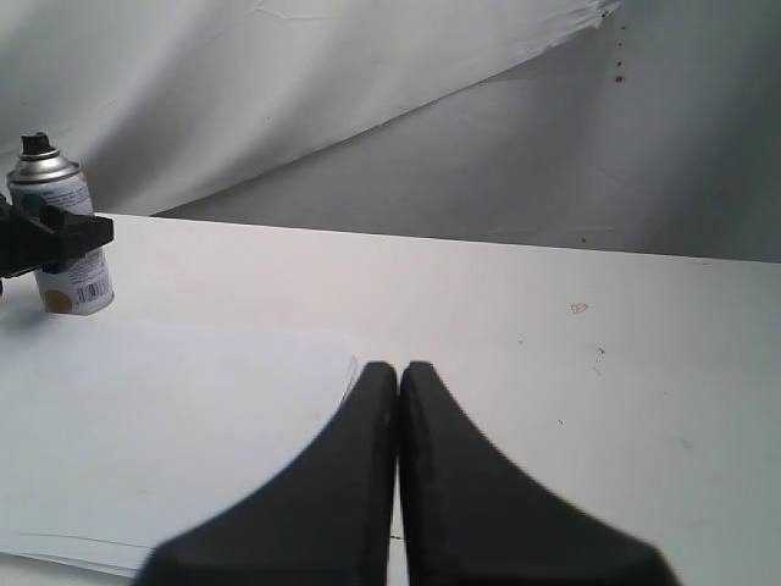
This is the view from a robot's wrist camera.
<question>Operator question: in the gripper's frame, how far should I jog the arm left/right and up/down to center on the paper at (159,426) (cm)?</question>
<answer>left by 16, down by 17</answer>
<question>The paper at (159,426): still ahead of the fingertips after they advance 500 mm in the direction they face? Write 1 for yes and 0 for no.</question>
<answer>0</answer>
